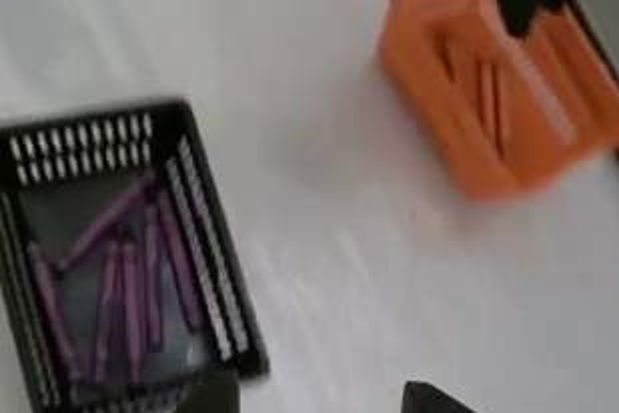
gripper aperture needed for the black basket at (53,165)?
11.2 centimetres
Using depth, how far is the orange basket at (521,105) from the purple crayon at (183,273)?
27.3 centimetres
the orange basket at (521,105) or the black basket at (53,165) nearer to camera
the black basket
